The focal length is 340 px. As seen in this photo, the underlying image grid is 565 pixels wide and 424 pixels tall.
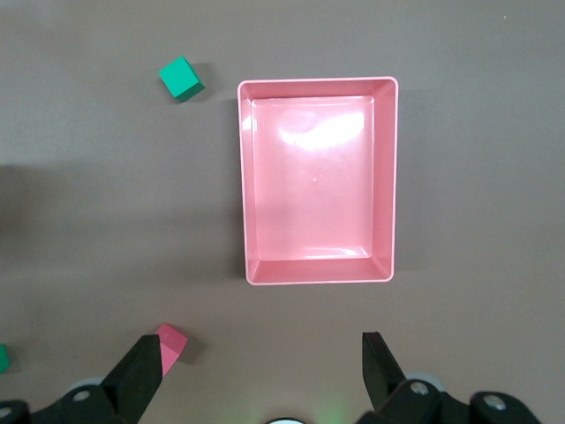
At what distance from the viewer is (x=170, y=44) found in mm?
591

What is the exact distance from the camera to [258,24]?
0.58 metres

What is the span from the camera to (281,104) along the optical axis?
0.61m

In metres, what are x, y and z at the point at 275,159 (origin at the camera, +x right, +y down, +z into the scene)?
(-0.016, -0.098, 0.624)

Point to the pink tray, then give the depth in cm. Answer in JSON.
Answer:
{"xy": [318, 180], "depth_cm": 63.1}

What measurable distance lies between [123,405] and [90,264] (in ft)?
2.08

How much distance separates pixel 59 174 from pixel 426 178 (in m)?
0.68

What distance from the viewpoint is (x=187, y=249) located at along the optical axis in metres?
0.66

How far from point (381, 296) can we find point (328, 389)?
0.23 m

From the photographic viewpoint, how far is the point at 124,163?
0.63 meters

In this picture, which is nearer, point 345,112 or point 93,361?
point 345,112

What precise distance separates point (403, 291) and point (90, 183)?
63.1 centimetres

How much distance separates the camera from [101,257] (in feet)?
2.16

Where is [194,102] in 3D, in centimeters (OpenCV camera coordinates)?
(-16.1, -19.7, 60.9)

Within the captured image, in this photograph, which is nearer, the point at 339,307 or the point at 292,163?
the point at 292,163

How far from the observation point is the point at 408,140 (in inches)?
24.31

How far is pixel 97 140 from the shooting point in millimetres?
619
